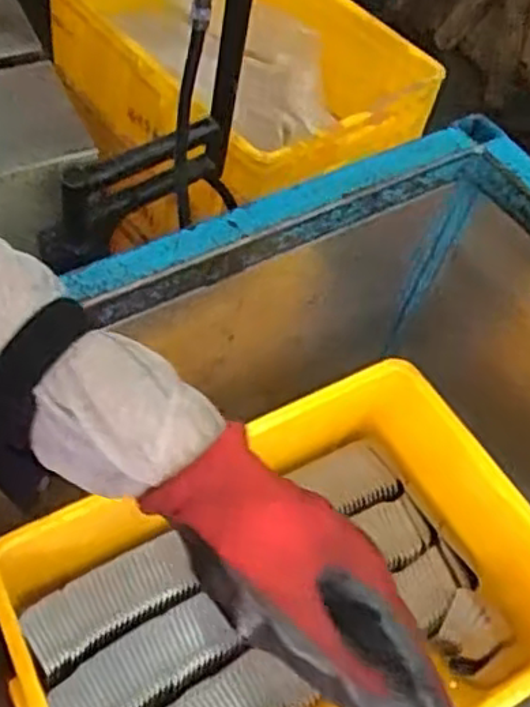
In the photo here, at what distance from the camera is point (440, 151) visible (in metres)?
0.781

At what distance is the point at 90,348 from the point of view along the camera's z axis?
33.4cm

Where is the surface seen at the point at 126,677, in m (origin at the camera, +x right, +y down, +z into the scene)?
(-0.138, 0.314, 0.798)

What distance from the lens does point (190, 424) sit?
328mm

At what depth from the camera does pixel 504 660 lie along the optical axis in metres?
0.861

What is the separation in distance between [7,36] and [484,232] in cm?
58.8

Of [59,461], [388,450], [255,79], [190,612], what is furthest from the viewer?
[255,79]

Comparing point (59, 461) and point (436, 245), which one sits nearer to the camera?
point (59, 461)

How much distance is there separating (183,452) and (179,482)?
12mm

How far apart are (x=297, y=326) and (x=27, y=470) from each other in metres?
0.562

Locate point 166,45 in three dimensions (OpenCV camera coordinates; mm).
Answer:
(-143, -450, 1114)

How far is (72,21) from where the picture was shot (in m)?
1.103

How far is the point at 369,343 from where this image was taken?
922 mm

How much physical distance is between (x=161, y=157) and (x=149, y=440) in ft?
1.944

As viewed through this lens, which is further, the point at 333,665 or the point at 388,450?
the point at 388,450

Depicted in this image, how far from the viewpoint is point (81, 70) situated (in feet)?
3.739

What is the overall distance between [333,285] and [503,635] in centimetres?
39.6

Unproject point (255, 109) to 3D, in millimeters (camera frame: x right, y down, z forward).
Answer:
(-14, -359, 1140)

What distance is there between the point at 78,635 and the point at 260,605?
56.8 cm

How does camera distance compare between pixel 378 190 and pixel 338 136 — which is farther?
pixel 338 136

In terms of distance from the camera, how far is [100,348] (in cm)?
33.5

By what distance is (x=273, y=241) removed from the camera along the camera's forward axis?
70.3 centimetres

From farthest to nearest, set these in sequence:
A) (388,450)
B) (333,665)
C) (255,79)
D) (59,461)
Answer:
(255,79), (388,450), (59,461), (333,665)
